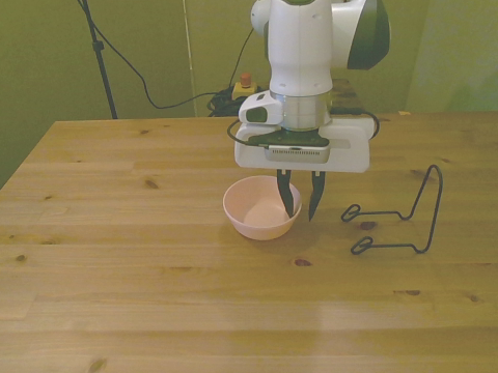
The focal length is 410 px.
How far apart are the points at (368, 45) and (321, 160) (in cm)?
17.3
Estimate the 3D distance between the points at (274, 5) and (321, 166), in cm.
23.4
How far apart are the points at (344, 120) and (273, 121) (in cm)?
10.1
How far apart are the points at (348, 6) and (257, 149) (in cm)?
24.1
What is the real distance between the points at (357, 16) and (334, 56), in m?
0.062
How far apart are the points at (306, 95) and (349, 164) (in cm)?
12.4
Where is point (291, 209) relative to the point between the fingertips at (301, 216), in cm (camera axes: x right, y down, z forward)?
-1.9, -1.2, -1.4
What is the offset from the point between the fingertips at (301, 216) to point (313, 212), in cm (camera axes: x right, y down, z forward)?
1.6, -0.8, -2.1
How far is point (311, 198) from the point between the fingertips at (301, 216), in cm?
4.6
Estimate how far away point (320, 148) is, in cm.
58.6
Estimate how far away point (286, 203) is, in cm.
64.7
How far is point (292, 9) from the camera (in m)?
0.497
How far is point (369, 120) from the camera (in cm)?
56.6
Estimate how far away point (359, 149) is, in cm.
57.2
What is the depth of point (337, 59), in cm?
59.3
